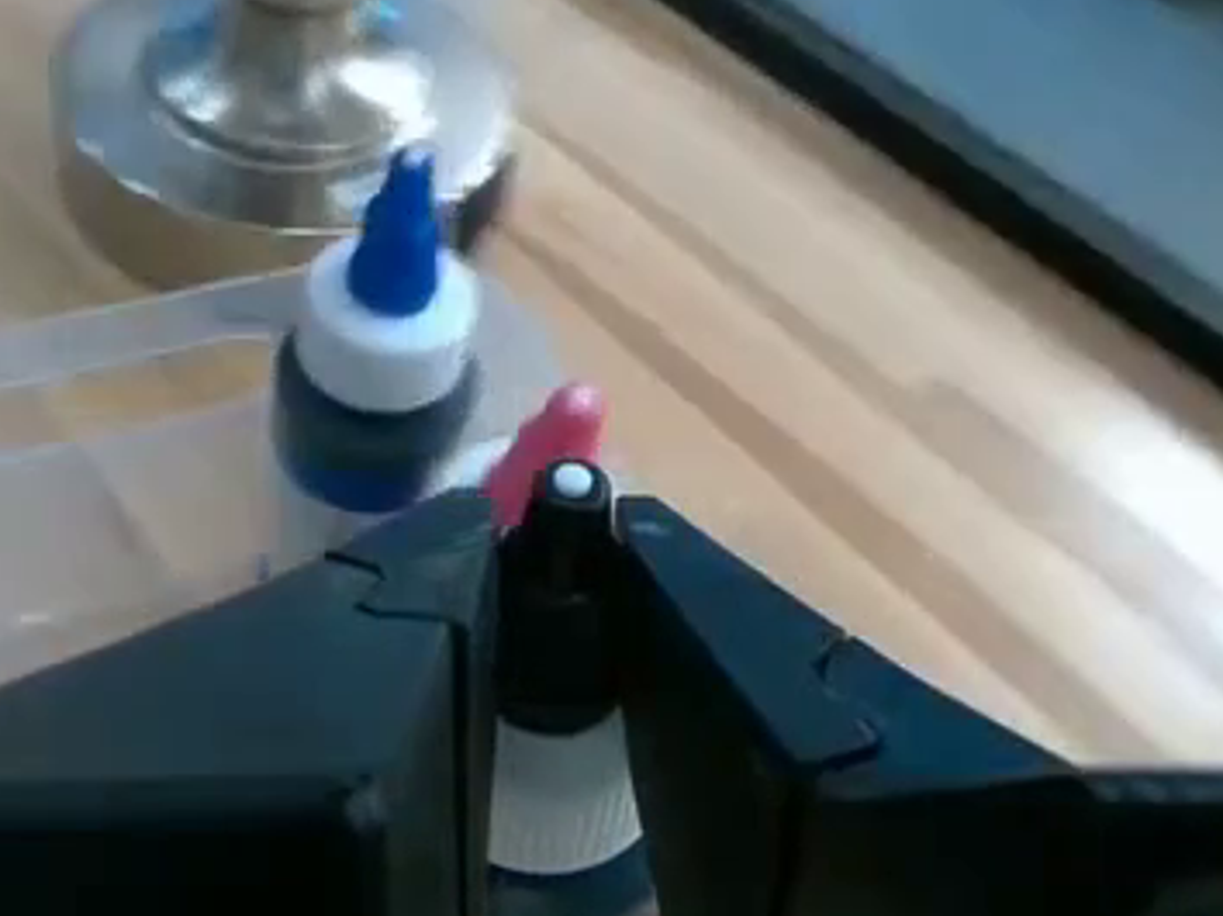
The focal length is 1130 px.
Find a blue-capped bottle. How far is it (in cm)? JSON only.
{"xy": [378, 378], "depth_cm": 16.9}
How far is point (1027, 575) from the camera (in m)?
0.283
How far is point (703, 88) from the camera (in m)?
0.395
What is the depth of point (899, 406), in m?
0.313
